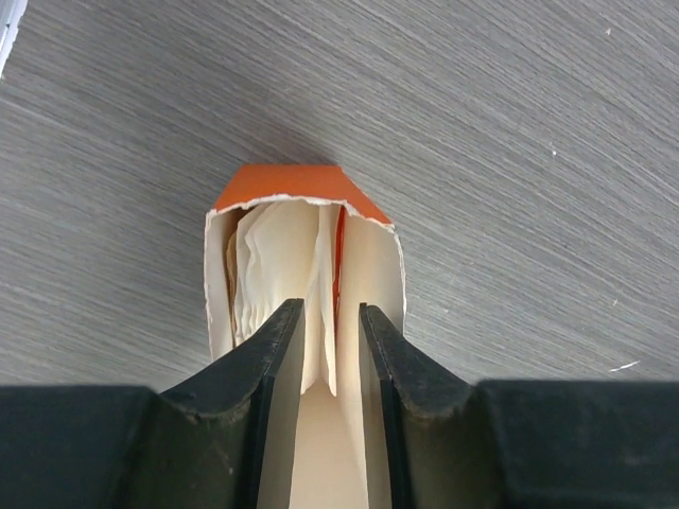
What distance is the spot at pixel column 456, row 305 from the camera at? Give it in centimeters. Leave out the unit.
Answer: 29.5
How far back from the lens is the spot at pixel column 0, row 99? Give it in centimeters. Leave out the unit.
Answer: 21.6
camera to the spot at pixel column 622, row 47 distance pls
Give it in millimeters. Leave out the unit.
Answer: 267
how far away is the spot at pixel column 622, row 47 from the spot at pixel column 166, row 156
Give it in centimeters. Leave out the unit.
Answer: 26.6
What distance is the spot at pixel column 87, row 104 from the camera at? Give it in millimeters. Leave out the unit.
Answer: 223
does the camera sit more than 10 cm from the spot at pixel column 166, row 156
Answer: Yes.
